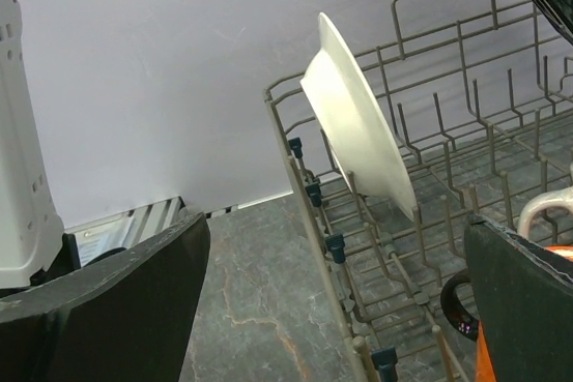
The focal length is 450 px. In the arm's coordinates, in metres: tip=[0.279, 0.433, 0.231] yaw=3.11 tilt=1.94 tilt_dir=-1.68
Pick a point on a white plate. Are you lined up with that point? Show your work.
White plate: at (360, 129)
Spot straight below the gripper: (363, 332)
Offset right in the picture ≈ 0.005 m
Offset up in the picture ≈ 0.195 m
Picture right, in the arm's axes = (cos(yaw), sin(yaw)) = (cos(3.11), sin(3.11)) = (-1.000, 0.032)
Picture up, in the arm's axes = (-sin(yaw), cos(yaw)) = (-0.032, -1.000)
Move = offset right × picture right + offset up × picture up = 0.005 × (-1.000, 0.032) + 0.195 × (-0.032, -1.000) = (-0.011, -0.195) m
Target = tip + move = (0.279, 0.433) + (-0.011, -0.195) = (0.268, 0.238) m
Length of the move = √((-0.011)² + (-0.195)²) = 0.195 m
Lined up (within 0.02 m)? 0.195 ≥ 0.02, so no
